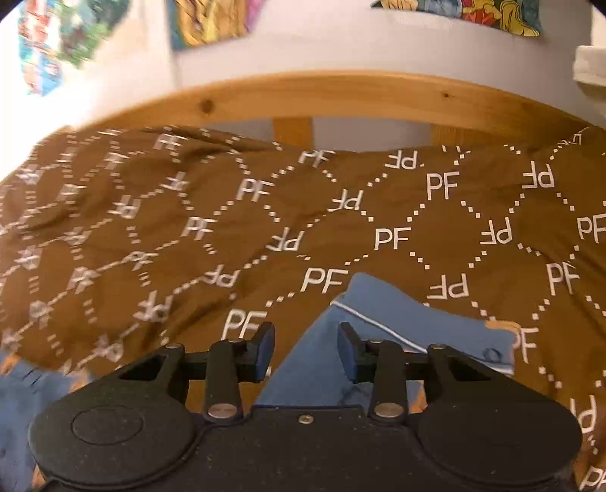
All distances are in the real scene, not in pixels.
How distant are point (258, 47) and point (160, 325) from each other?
1.198ft

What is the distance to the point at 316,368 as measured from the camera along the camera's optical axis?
0.559 feet

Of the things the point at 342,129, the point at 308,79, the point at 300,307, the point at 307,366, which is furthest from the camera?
the point at 342,129

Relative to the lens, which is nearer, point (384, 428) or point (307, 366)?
point (384, 428)

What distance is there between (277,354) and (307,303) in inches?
1.82

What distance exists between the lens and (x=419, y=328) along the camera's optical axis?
16.1cm

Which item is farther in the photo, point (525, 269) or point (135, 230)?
point (135, 230)

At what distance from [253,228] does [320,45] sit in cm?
25.7

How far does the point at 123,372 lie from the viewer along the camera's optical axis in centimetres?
6.5

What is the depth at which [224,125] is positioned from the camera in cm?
32.5

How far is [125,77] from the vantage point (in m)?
0.339

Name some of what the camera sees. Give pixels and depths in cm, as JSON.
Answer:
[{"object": "wooden bed rail", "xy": [322, 98], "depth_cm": 28.5}]

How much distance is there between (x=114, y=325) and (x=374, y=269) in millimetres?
244

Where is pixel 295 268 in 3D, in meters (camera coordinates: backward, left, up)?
(-0.243, 0.010, -0.006)

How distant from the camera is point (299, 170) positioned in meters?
0.301

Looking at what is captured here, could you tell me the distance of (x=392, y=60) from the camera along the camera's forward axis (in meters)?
0.284

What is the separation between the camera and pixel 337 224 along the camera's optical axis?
0.273 m

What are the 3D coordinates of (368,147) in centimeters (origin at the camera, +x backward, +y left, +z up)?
(-31.4, -7.3, 13.7)
